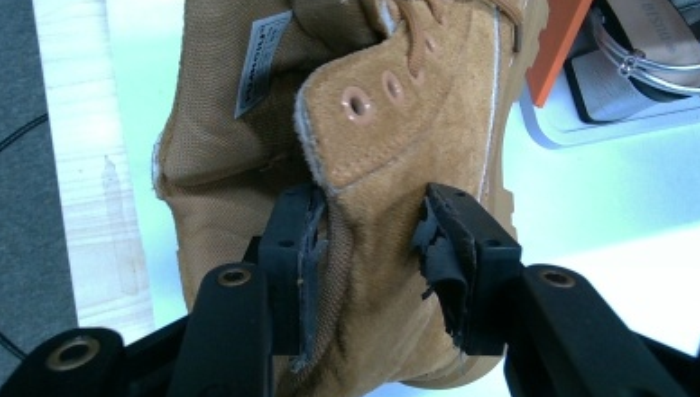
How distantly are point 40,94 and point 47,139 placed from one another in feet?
0.325

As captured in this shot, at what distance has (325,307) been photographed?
0.095m

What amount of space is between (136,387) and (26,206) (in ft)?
3.091

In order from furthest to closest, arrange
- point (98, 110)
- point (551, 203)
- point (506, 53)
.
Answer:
1. point (551, 203)
2. point (98, 110)
3. point (506, 53)

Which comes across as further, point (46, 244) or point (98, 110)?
point (46, 244)

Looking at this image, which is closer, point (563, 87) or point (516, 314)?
point (516, 314)

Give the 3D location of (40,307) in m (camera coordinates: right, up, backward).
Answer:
(-0.615, -0.217, -0.751)

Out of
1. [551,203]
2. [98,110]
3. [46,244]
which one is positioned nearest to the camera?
[98,110]

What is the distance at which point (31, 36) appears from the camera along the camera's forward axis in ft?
2.634

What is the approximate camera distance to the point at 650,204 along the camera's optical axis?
0.298 meters

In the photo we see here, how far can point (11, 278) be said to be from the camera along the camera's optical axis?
2.449 feet

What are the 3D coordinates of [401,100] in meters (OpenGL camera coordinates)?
(0.013, 0.025, -0.098)

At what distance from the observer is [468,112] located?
12.9cm

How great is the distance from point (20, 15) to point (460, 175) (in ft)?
3.516

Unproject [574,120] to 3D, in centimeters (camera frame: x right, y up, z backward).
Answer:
(16.0, 5.6, -28.2)

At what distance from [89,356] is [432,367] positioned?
0.137m

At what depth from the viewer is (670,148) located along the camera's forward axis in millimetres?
308

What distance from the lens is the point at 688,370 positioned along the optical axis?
0.200 ft

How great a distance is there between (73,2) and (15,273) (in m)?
0.748

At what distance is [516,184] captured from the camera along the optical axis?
0.908 ft

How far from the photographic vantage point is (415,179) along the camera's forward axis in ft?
0.343

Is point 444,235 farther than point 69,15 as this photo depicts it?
No

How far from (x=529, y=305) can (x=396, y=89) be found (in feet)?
0.188
